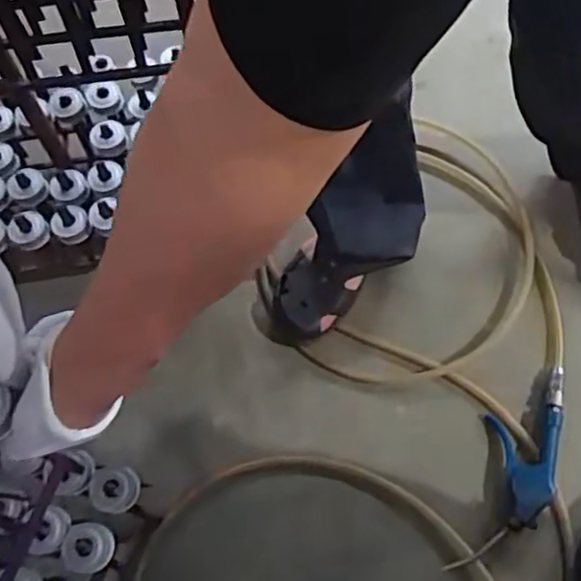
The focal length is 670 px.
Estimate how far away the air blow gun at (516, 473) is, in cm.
78.3
